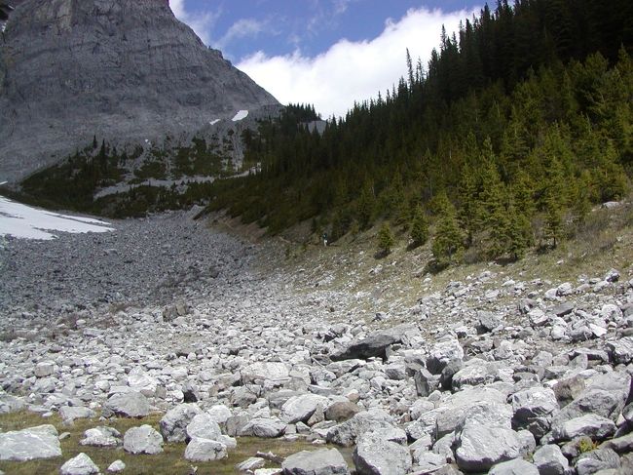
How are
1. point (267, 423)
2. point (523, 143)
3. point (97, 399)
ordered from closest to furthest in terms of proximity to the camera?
point (267, 423) → point (97, 399) → point (523, 143)

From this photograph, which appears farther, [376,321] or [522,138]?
[522,138]

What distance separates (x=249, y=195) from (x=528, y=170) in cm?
5237

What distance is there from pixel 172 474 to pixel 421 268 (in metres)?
16.0

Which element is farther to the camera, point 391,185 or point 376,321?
point 391,185

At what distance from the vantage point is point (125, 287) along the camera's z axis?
29.5m

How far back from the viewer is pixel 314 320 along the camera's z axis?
1839 cm

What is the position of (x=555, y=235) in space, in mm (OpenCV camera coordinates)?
(8177, -67, 16625)

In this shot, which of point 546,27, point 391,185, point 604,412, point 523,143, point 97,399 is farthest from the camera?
point 546,27

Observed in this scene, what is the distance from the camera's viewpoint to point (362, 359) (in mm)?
12695

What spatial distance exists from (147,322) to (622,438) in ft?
60.1

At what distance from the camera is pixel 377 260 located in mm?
25406

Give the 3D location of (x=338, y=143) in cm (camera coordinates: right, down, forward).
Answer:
(306, -1307, 6794)

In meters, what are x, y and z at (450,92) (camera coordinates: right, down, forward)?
(16.92, -18.33, 61.41)

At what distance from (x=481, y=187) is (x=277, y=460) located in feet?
66.7

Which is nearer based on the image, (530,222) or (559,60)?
(530,222)

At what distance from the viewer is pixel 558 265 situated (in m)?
15.2

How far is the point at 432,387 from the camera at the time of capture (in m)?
9.59

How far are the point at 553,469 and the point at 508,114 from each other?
38.8 meters

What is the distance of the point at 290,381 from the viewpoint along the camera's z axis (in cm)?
1115

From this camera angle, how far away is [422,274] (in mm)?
20578

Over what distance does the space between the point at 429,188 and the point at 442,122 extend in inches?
699

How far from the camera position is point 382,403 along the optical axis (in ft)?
31.4
